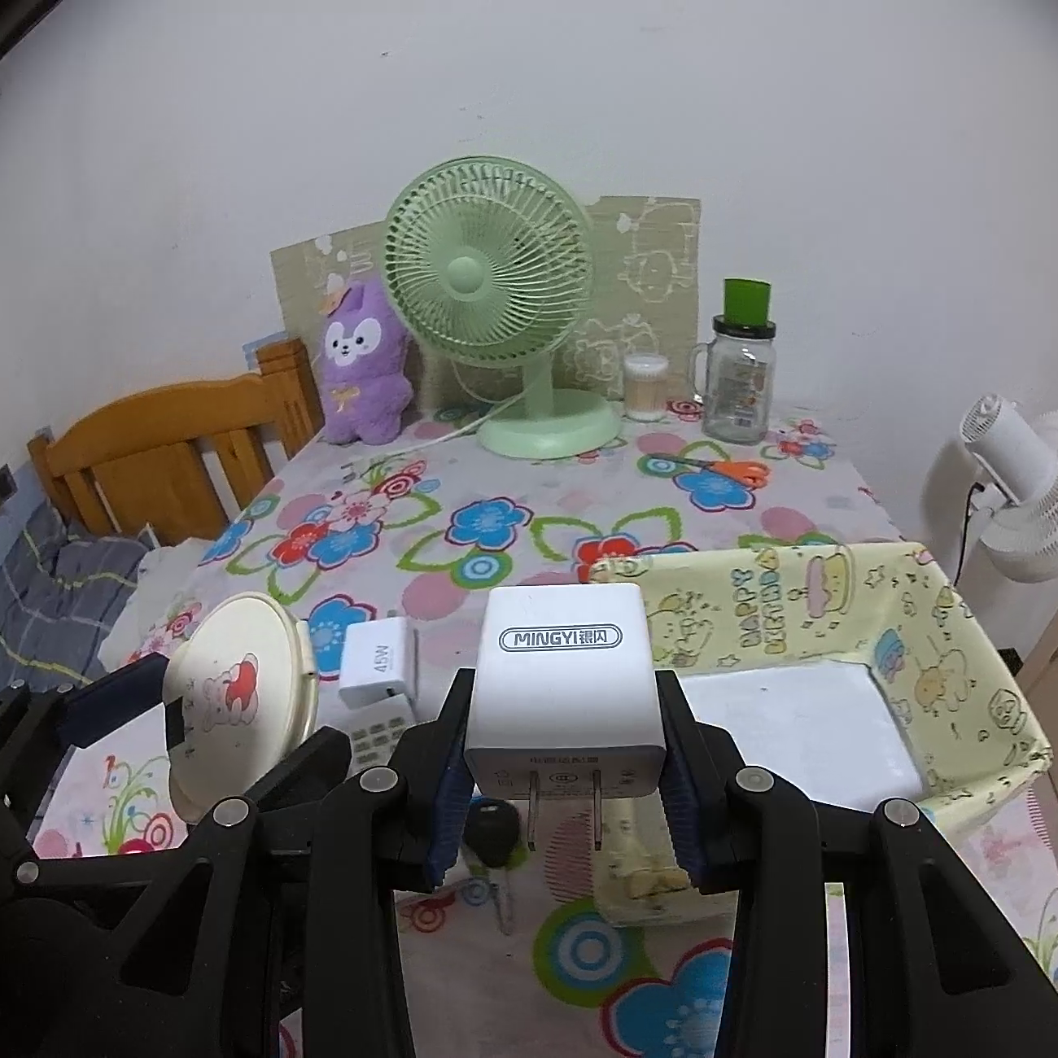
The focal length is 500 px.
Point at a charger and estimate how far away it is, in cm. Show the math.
Position in the image: (564, 680)
Opposite edges: (469, 718), (661, 714)
Span in pixels = √((661 - 469)² + (718 - 714)²) = 192 px
Physical span ≈ 3.8 cm
Distance = focal length · physical span / span in pixels = 500 · 3.8 / 192 = 9.9 cm
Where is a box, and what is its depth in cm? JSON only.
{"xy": [968, 642], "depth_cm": 18.6}
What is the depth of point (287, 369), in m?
0.61
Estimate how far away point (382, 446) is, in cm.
60.1
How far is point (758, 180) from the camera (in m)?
0.46
